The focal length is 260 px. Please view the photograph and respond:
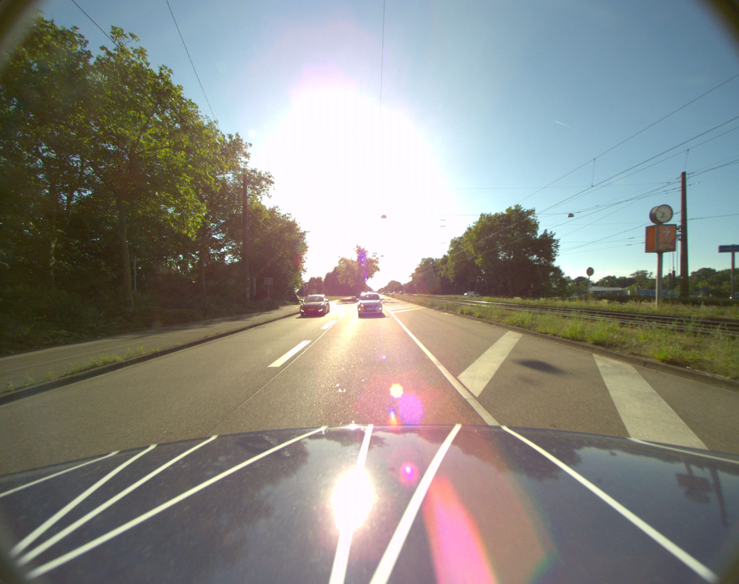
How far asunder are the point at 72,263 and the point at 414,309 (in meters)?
24.5

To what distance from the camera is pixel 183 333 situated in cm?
1091

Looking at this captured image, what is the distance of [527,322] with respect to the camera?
855 centimetres

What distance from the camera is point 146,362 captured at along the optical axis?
6.64 metres

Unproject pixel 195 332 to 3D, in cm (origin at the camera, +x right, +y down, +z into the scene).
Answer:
(-757, 160, 1119)

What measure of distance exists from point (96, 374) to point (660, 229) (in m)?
21.9

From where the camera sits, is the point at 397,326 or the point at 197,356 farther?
the point at 397,326

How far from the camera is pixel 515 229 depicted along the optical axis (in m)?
60.4

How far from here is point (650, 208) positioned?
42.8 ft

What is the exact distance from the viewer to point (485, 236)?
53.3 m

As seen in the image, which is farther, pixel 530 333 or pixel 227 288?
pixel 227 288

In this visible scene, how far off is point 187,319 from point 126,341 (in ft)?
15.5

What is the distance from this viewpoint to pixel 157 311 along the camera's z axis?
39.2 ft

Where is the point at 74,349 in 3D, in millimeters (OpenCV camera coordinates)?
(-8901, 1640, 7798)

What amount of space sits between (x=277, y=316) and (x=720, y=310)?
22.3 meters

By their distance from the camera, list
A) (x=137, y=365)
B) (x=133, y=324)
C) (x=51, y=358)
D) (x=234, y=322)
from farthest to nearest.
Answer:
(x=234, y=322), (x=133, y=324), (x=51, y=358), (x=137, y=365)

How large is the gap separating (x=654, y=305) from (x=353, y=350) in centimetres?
1618

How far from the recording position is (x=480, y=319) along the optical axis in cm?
1157

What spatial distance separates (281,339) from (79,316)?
7.16 metres

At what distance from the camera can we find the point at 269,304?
2506 cm

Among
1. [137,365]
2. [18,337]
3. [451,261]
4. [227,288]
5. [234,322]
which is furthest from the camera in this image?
[451,261]

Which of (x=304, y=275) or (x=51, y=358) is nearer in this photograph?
(x=51, y=358)

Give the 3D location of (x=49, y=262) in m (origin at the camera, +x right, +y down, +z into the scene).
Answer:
(-18.19, -1.84, 14.70)
